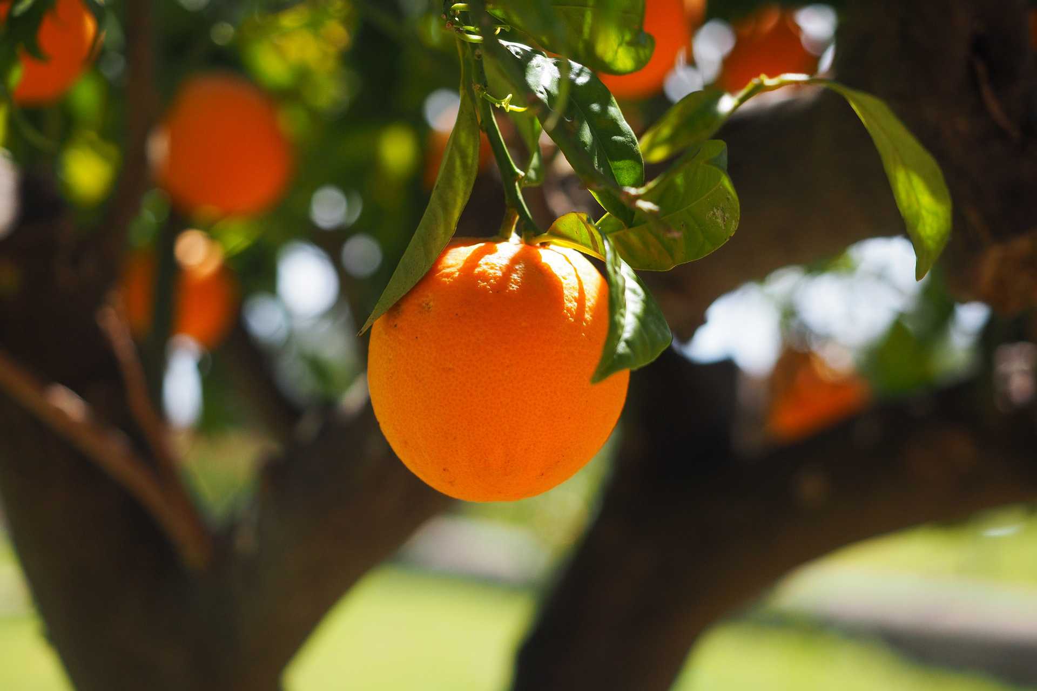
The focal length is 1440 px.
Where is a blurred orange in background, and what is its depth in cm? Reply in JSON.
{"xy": [222, 148], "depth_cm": 84.7}
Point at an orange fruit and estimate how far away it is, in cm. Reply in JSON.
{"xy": [496, 371], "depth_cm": 37.7}
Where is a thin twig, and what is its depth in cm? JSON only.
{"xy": [147, 414], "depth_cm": 79.6}
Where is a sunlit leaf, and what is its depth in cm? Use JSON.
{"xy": [907, 175], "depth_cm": 38.2}
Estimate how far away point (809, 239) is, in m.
0.62
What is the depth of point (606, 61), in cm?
36.6
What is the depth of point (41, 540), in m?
0.79
